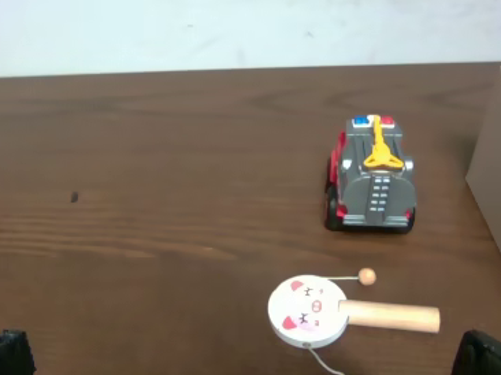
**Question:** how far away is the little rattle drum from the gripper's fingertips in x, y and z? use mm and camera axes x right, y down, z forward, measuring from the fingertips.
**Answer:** (49, 38, 184)

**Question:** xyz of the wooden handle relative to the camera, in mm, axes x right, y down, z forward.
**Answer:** (94, 72, 272)

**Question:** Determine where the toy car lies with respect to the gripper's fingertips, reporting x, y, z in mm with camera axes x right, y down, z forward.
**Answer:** (94, -43, 211)

